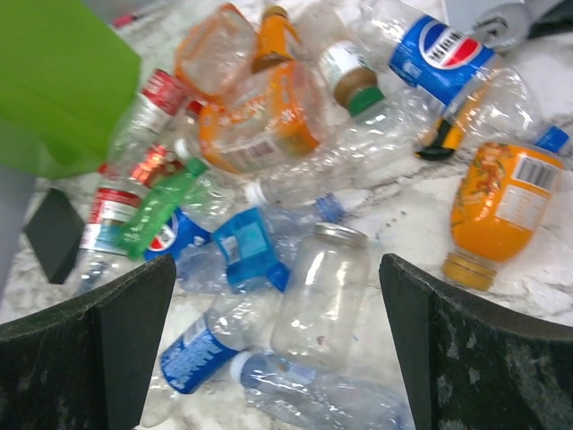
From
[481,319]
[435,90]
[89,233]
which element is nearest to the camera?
[481,319]

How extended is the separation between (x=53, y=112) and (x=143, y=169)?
6.34 inches

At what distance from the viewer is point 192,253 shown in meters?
0.395

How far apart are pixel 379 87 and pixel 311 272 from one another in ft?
0.777

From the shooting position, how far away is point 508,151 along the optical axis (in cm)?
26.4

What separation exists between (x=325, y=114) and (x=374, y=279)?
20.6 centimetres

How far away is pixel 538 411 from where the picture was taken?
0.058 m

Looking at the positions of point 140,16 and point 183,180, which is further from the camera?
point 140,16

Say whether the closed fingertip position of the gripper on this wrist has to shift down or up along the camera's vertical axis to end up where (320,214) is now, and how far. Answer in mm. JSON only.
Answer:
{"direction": "up", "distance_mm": 23}

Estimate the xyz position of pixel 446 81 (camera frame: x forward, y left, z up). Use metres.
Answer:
(0.316, -0.143, 0.124)

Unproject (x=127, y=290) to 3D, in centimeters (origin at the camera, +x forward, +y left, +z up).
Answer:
(10.8, 5.0, -2.3)

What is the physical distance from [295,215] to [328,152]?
0.081 metres

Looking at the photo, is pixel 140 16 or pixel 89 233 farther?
pixel 140 16

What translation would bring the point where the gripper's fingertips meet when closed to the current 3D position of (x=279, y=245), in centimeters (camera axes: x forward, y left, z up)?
(24.6, 0.5, -1.1)

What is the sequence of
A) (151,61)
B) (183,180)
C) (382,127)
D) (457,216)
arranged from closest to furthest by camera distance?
(457,216), (382,127), (183,180), (151,61)

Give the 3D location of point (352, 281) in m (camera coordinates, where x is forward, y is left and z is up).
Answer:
(0.336, -0.060, -0.061)

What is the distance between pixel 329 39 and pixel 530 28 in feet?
0.644

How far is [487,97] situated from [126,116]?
489mm

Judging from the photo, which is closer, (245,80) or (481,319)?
(481,319)

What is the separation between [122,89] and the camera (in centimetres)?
60.4

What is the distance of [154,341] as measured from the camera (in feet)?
0.423

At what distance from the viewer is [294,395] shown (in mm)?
318

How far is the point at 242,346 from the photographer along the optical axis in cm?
36.5

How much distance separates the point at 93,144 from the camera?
1.801 feet

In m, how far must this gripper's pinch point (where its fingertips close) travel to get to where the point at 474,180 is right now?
0.210

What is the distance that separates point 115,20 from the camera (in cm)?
74.7

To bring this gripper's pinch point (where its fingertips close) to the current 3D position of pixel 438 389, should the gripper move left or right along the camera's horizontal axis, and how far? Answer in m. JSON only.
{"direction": "right", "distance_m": 0.045}
